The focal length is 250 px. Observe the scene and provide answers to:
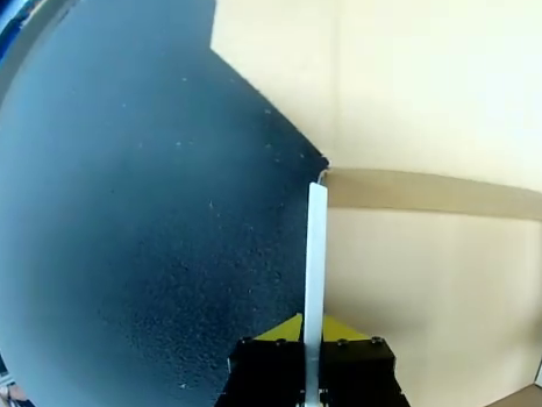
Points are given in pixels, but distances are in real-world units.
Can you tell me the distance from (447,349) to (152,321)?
16.9 cm

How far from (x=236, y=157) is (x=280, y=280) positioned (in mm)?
65

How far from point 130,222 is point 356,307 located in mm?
132

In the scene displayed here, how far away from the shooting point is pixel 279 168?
0.397ft

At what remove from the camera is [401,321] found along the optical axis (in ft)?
0.332

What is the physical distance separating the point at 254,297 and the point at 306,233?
0.131 feet

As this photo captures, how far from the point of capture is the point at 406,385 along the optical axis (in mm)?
93

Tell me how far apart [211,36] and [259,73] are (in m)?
0.059

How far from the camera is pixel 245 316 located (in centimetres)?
11.1

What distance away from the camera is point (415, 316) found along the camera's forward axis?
0.101 m

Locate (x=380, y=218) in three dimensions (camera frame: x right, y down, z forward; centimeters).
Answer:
(5.3, 0.6, 11.1)

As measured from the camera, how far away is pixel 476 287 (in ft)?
0.317

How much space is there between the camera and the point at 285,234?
4.54 inches

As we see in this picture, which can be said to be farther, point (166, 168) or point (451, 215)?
point (166, 168)

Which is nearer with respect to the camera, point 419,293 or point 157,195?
point 419,293

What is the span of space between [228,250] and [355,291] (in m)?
0.065

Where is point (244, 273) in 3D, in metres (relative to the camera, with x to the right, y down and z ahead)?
(-0.013, 0.033, 0.115)

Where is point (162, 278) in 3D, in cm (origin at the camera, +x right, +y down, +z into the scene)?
(-6.0, 3.8, 11.9)

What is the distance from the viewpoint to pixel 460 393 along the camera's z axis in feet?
0.272

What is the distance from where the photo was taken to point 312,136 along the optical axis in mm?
127

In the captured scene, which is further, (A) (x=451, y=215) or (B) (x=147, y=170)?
(B) (x=147, y=170)
